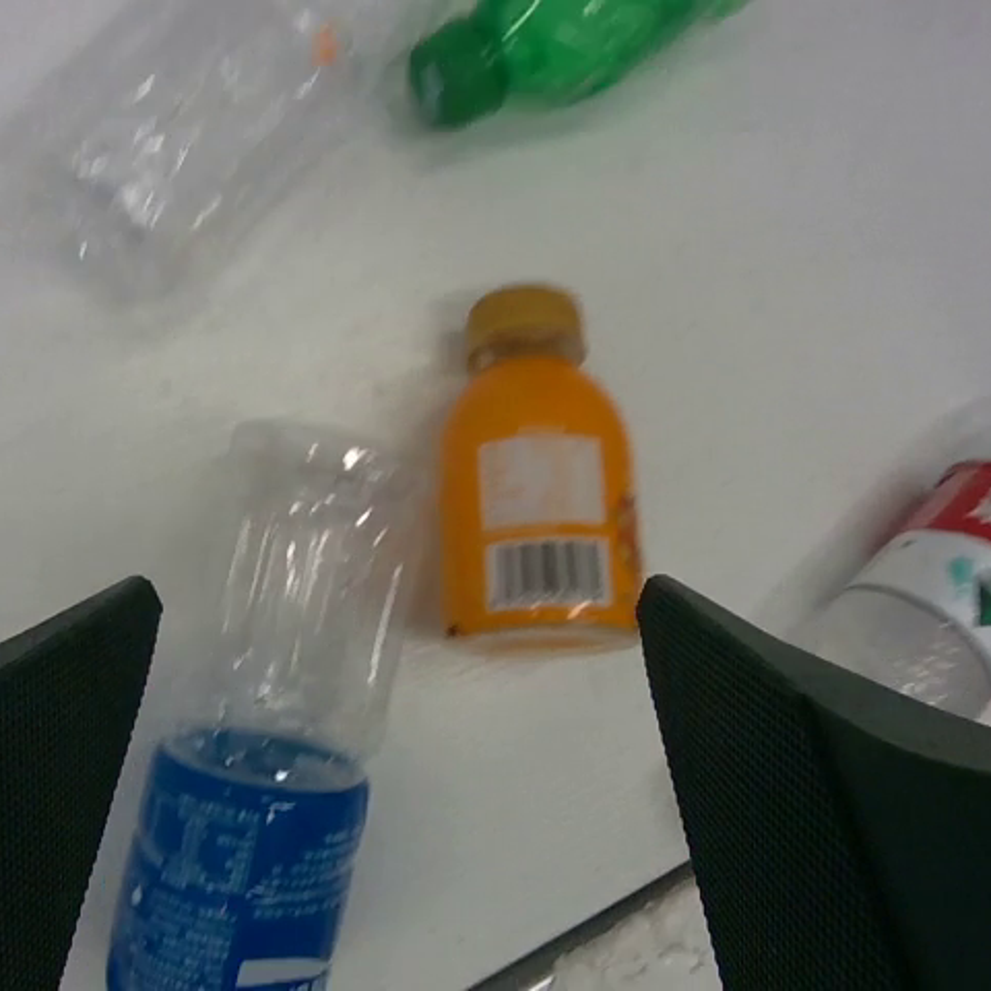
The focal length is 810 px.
Question: Find: distance between gripper tips and the blue-labelled bottle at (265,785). Use centimeters. Reply in plain English.
Answer: The gap from the gripper tips to the blue-labelled bottle is around 8.2 centimeters.

